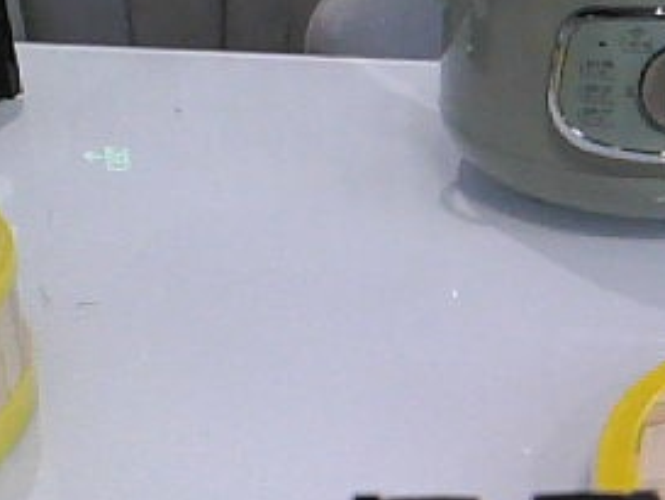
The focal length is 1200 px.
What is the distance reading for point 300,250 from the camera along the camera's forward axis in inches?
23.60

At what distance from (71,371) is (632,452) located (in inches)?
9.17

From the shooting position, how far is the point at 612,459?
0.394m

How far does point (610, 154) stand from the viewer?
21.99 inches

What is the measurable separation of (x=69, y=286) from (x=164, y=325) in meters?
0.063

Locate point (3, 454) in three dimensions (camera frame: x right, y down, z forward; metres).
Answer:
(-0.115, 0.073, 0.448)

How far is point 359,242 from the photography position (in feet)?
1.985

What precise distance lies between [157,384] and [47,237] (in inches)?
6.33

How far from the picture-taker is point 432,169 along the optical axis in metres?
0.688

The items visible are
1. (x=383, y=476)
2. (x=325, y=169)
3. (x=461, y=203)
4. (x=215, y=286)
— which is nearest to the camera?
(x=383, y=476)

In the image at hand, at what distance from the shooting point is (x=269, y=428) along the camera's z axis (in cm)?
45.9

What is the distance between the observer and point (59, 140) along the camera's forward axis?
2.465ft

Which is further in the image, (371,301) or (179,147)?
(179,147)

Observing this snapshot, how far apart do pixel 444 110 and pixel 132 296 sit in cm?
20.1

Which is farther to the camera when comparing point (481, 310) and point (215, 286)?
point (215, 286)

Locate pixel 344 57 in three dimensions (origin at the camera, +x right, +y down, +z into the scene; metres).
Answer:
(0.009, -0.142, 0.893)

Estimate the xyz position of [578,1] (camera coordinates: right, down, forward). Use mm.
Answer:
(113, -115, 546)

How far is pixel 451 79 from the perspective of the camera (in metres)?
0.638

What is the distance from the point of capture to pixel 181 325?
0.536m

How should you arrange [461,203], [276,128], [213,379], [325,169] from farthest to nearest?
1. [276,128]
2. [325,169]
3. [461,203]
4. [213,379]

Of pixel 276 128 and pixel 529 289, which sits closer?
pixel 529 289

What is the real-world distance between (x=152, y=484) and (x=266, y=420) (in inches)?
2.06

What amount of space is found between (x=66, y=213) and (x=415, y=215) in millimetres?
181
